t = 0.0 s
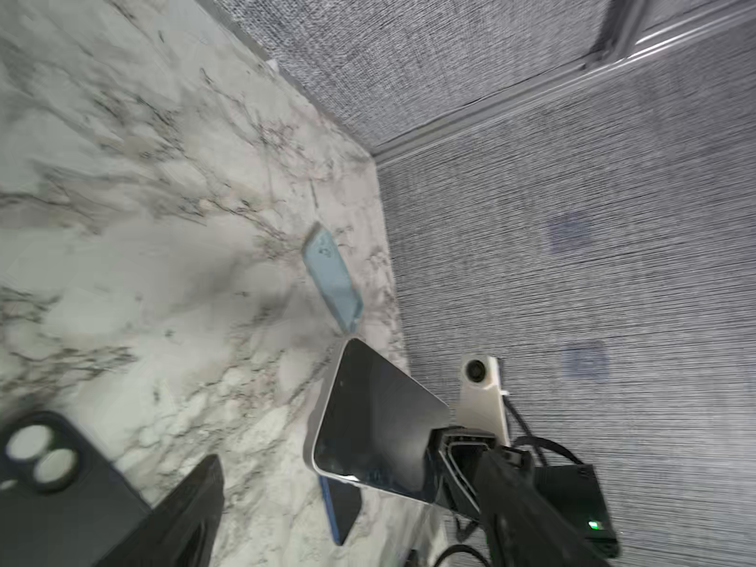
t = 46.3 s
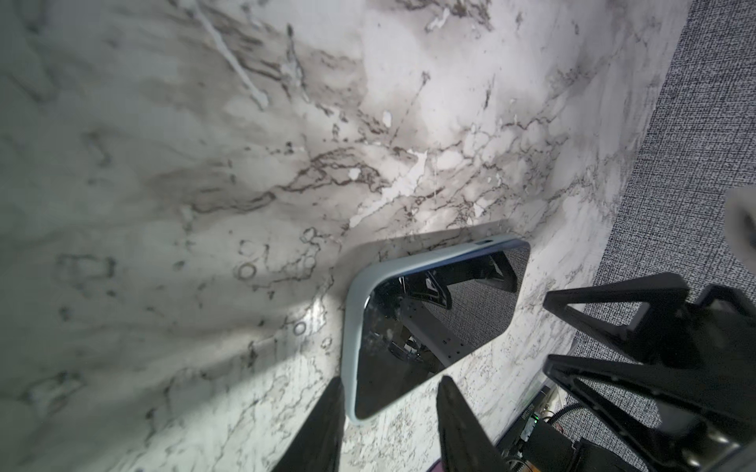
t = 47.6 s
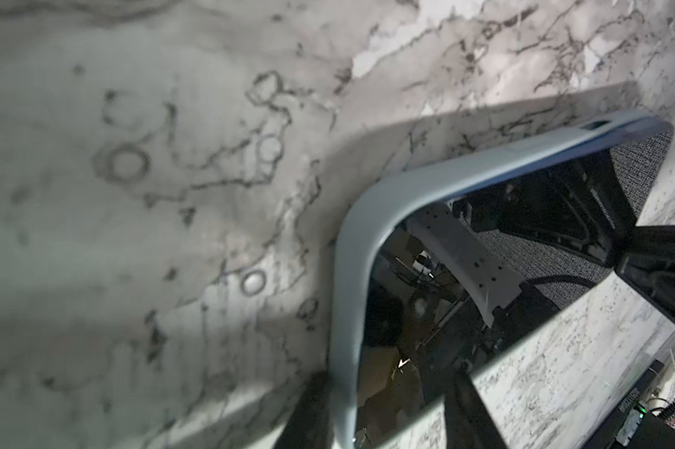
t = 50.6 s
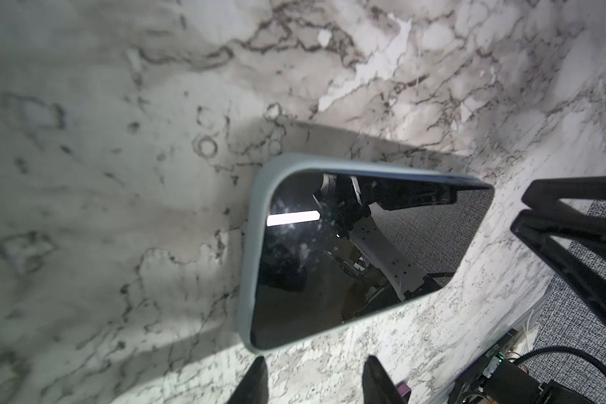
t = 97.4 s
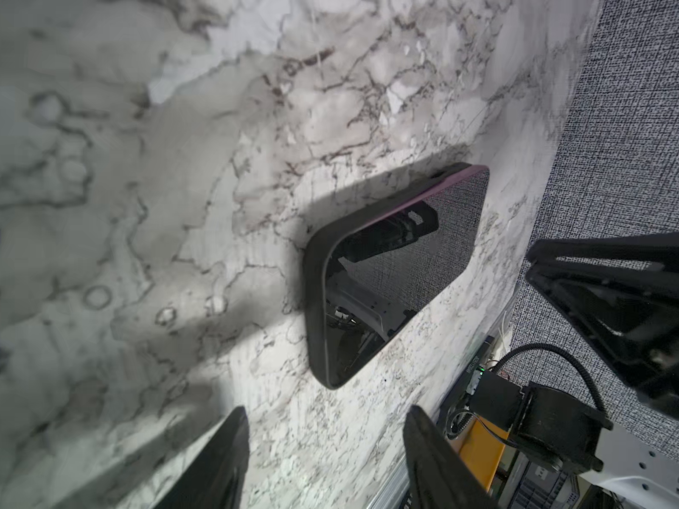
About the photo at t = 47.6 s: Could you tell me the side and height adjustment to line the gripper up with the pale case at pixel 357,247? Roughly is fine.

Move the gripper 0.00 metres to the left and 0.04 metres up.

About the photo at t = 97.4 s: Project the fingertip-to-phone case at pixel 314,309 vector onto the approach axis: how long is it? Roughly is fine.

Roughly 0.03 metres.

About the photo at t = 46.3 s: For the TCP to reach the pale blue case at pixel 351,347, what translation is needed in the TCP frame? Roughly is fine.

Move 0.01 metres to the left, 0.00 metres up and 0.02 metres forward.

